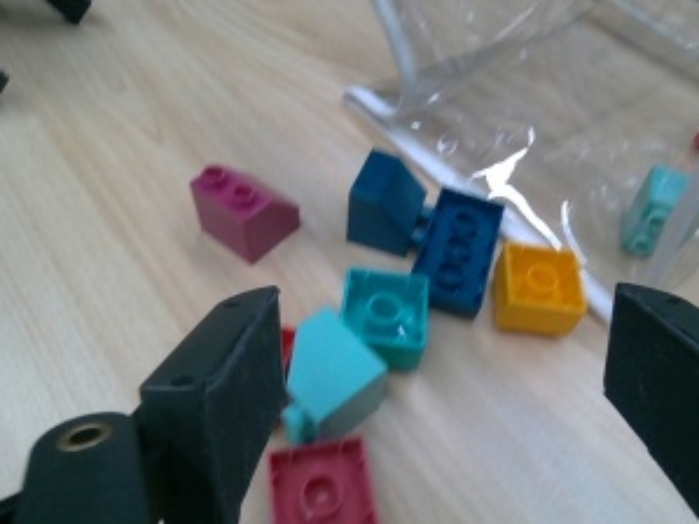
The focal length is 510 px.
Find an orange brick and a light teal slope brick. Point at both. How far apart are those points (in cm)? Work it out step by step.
Orange brick: at (538, 288), depth ≈ 20.5 cm
Light teal slope brick: at (335, 373), depth ≈ 16.2 cm
Difference in the image plane ≈ 8.0 cm
Depth difference = 20.5 − 16.2 = 4.3 cm
Total distance = √(difference in the image plane² + depth difference²) = √(8.0² + 4.3²) = 9.1 cm
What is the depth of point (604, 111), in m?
0.325
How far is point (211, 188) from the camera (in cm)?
20.3
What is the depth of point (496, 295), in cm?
21.5
